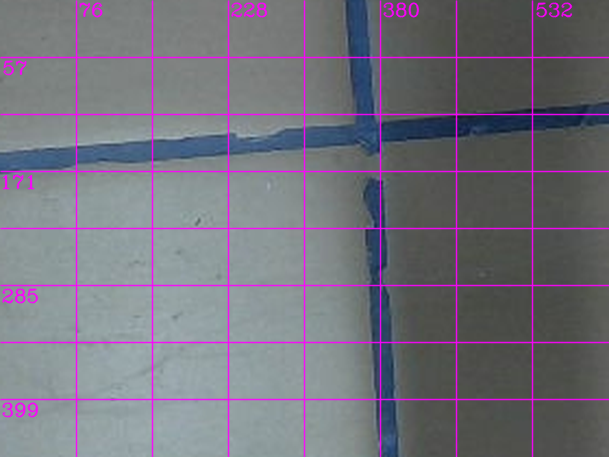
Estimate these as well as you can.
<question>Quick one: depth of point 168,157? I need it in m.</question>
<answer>Around 0.481 metres</answer>
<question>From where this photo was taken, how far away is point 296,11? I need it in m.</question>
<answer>Around 0.469 metres</answer>
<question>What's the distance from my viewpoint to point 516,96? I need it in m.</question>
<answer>Around 0.475 metres</answer>
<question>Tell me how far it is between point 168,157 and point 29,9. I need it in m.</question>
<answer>Around 0.093 metres</answer>
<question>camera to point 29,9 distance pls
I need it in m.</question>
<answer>Around 0.470 metres</answer>
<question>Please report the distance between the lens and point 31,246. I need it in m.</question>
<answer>Around 0.489 metres</answer>
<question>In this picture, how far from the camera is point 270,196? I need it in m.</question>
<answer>Around 0.483 metres</answer>
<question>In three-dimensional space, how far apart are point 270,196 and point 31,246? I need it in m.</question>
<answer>Around 0.118 metres</answer>
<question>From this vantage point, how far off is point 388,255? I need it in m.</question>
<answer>Around 0.488 metres</answer>
